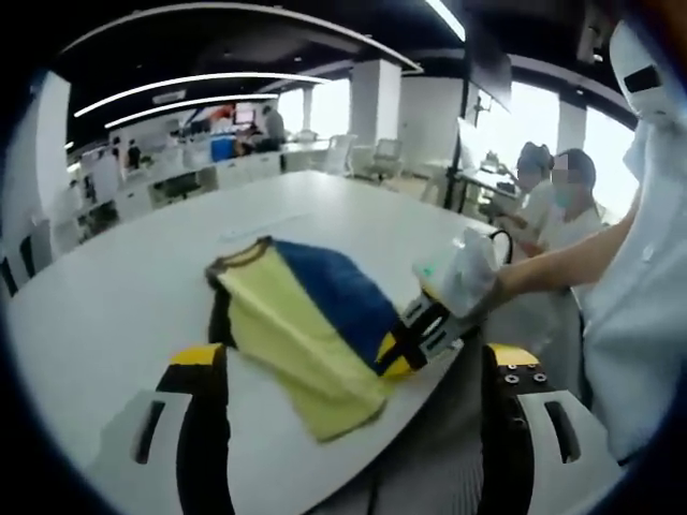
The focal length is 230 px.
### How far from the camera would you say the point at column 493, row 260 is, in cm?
17.2

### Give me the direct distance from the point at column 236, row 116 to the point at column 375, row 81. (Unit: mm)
3151

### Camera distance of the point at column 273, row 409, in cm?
21.0

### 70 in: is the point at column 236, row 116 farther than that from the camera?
Yep.

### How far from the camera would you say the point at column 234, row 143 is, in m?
2.090

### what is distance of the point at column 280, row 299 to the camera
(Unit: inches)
14.8

